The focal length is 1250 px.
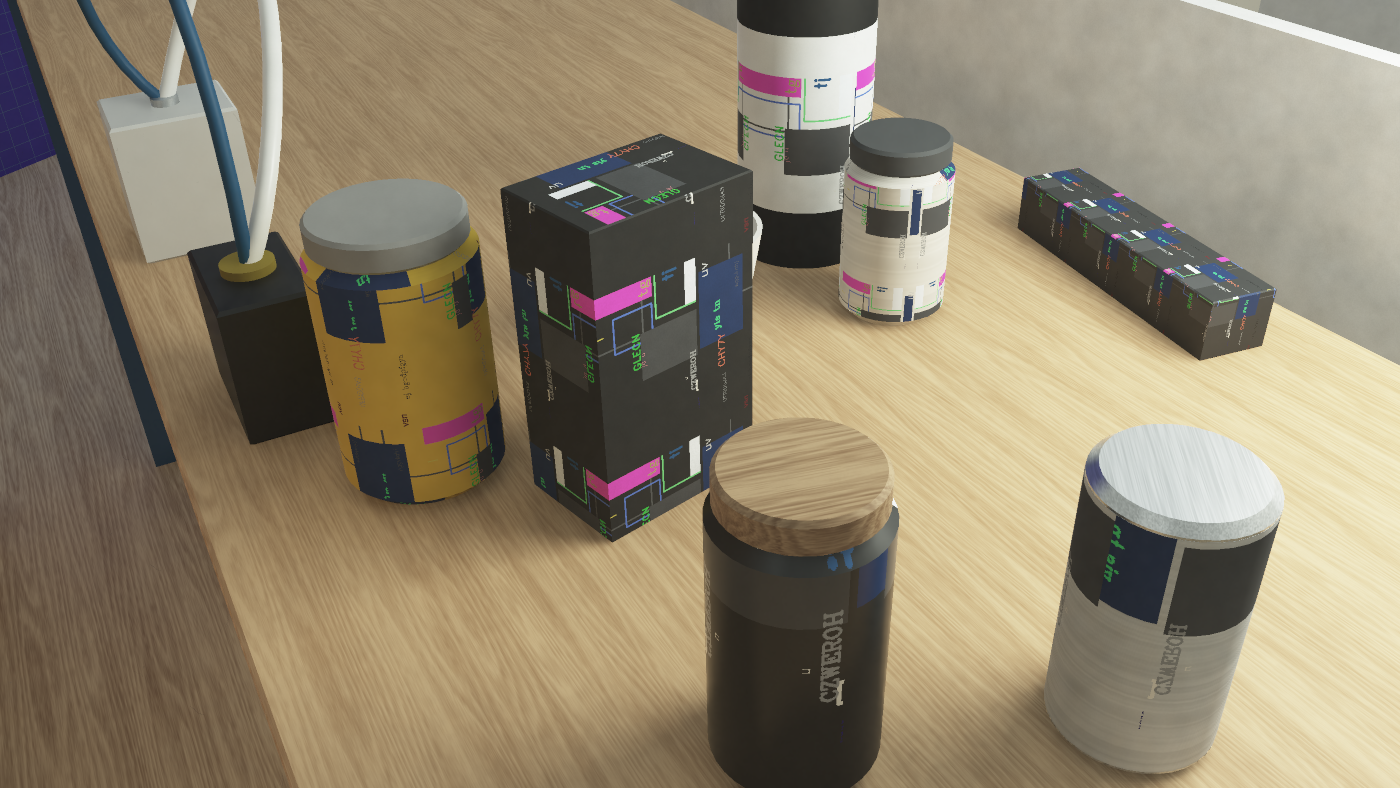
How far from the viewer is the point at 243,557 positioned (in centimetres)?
59.4

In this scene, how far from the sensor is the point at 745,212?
1.861 ft

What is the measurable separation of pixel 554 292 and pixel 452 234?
2.30 inches

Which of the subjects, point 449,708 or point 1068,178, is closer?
point 449,708

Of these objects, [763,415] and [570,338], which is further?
[763,415]

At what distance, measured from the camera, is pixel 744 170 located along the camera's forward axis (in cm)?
55.9

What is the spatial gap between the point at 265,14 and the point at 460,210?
213 millimetres

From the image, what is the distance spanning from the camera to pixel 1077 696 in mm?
471

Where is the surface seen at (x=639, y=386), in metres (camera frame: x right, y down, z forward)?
(-0.027, -0.003, 0.566)

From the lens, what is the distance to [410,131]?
3.472 feet

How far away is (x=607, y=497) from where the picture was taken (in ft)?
1.91

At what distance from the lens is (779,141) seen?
0.79 meters

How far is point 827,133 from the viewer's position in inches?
30.79

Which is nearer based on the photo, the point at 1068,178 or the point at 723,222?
the point at 723,222

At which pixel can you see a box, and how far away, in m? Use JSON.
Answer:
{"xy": [1147, 264], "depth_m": 0.750}

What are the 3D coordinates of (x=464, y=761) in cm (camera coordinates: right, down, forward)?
(-9.2, 14.4, 48.8)

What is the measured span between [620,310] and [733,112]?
584 mm

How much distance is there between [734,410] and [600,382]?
0.314ft
